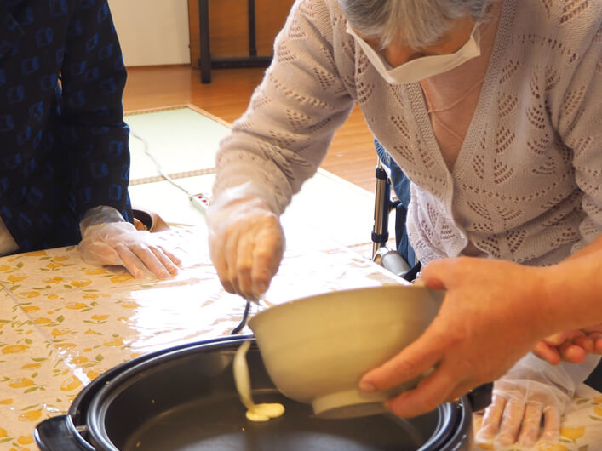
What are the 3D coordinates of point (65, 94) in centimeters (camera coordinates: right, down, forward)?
(-43, -24, 170)

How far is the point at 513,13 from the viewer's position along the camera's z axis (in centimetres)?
113

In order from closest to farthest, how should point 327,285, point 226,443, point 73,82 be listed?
point 226,443, point 327,285, point 73,82

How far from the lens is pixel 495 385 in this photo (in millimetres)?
1015

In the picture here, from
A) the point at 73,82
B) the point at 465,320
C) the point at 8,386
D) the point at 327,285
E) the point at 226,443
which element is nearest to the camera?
the point at 465,320

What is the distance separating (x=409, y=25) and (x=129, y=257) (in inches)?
24.9

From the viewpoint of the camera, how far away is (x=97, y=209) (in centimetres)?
161

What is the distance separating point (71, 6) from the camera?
164 cm

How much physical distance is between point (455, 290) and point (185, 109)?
4.31 metres

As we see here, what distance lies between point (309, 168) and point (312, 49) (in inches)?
7.1

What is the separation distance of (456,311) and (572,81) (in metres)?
0.51

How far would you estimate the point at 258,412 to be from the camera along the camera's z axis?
91 cm

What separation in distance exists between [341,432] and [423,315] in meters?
0.18

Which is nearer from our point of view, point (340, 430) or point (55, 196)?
point (340, 430)

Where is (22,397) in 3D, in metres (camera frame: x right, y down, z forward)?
(-0.31, 0.19, 1.06)

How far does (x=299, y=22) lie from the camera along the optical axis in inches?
48.9

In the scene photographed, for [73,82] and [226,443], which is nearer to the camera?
[226,443]

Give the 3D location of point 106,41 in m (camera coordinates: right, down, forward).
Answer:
(-0.35, -0.34, 1.70)

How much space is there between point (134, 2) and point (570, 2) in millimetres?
5028

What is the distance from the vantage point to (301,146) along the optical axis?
1299 mm

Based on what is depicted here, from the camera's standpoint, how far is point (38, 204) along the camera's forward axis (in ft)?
5.62

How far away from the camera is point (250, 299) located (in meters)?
1.06

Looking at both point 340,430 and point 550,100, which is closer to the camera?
point 340,430
